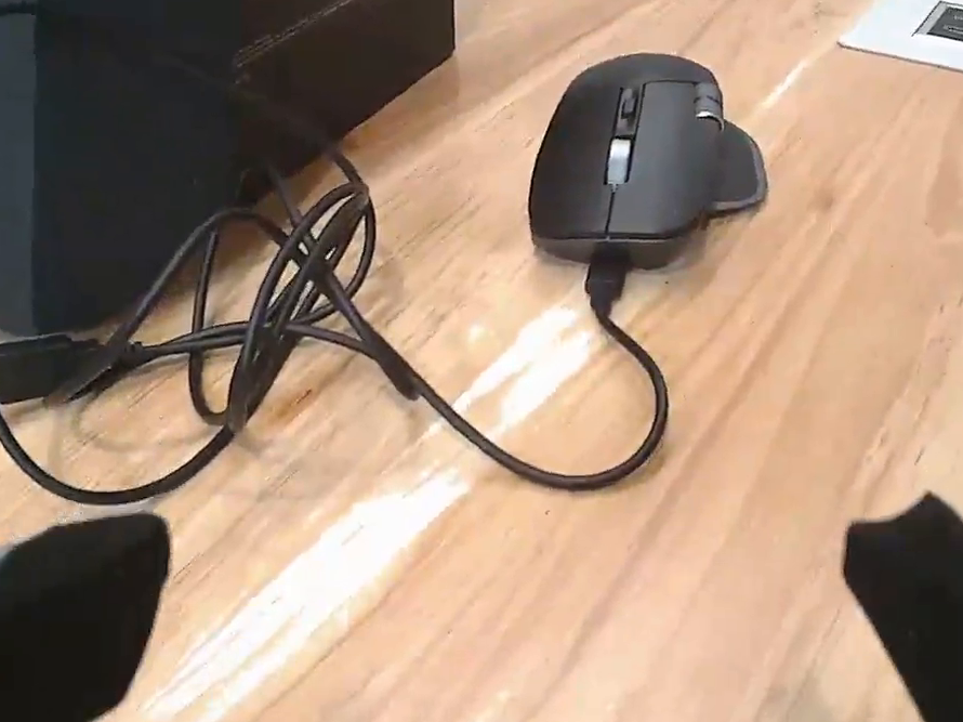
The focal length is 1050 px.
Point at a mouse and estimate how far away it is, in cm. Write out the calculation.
Location: (646, 152)
Endpoints: (530, 224), (723, 106)
Apparent span = sqrt((723 - 530)**2 + (224 - 106)**2) = 226 px
Real span ~ 7.5 cm
Distance = focal length * real span / apparent span = 1050 * 7.5 / 226 = 34.8 cm
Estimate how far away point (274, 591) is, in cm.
22.9
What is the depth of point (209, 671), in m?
0.210
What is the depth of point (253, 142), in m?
0.366
